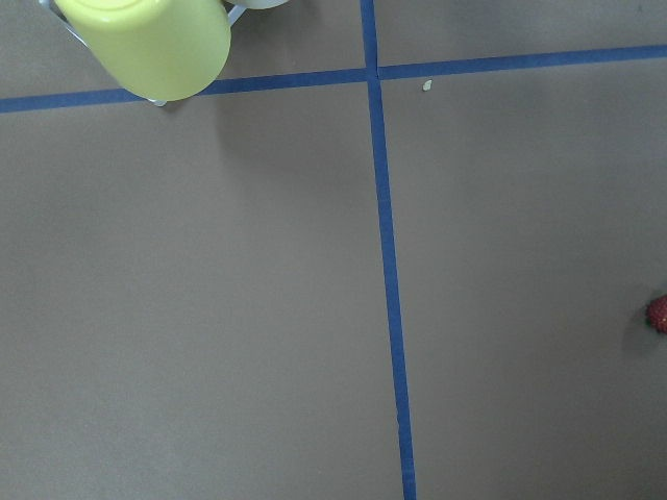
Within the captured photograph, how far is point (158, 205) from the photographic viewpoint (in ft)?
1.167

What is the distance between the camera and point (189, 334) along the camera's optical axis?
362mm

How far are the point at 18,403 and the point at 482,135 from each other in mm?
400

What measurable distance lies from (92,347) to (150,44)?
238mm

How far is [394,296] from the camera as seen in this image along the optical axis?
0.366 m

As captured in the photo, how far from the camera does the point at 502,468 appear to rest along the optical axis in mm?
377

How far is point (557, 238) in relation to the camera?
36.8 cm

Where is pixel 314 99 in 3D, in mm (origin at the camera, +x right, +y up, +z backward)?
(-15, 113, -356)

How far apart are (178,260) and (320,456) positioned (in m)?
0.183

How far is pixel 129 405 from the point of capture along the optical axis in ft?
1.192

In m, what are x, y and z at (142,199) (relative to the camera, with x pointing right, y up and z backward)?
(-0.140, 0.039, -0.355)

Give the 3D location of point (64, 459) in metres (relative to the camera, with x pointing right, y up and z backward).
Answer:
(-0.203, -0.156, -0.364)

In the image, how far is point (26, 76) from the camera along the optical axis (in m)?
0.347

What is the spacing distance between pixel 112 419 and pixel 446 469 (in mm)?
258

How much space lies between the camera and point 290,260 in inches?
14.23

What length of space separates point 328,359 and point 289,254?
85mm

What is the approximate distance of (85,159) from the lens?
352 mm

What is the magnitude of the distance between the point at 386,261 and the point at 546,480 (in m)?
0.214
